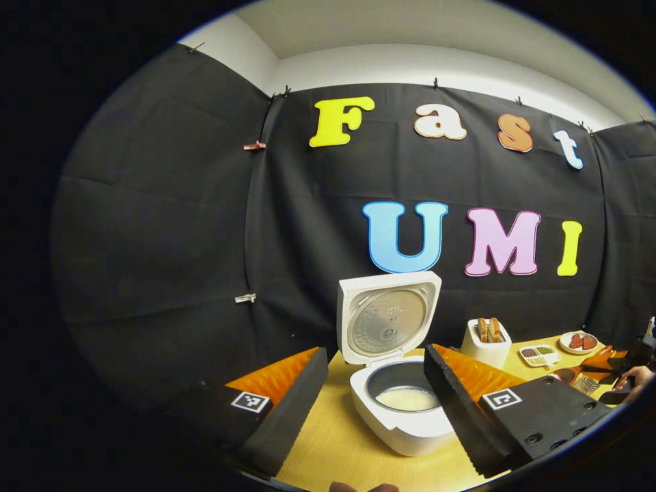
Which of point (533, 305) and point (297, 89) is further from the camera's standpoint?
point (297, 89)

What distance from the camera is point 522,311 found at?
61.8 cm

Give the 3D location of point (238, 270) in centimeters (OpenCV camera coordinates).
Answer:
(-38.4, 11.5, 86.7)

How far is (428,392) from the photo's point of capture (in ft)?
1.321

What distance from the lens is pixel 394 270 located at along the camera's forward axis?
0.809m

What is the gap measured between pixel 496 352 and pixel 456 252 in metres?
0.460

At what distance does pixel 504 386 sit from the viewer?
56 mm

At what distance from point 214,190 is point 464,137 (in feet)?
3.460

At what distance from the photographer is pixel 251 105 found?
0.810 m

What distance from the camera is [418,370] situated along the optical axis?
43.8cm

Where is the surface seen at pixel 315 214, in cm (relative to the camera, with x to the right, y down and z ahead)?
(-5.4, -14.7, 89.0)

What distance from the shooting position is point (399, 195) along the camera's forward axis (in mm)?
800

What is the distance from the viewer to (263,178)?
92.8 centimetres

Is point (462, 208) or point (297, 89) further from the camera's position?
point (297, 89)

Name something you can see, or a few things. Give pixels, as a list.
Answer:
- white rice cooker (402, 417)

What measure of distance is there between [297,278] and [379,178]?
1.899 feet

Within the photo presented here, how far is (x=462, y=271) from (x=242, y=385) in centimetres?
85.4
